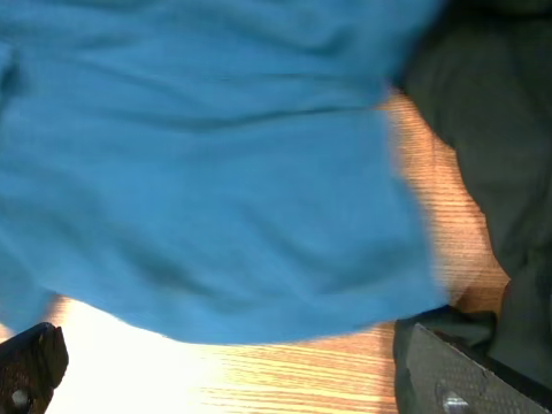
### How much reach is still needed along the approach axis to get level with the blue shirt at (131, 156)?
23.0 centimeters

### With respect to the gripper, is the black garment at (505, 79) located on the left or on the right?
Right

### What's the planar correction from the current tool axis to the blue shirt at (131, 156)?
9.0 centimeters left, 2.2 centimeters down

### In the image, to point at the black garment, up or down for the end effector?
Up

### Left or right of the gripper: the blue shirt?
Left

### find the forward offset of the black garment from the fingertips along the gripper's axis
19.5 centimeters

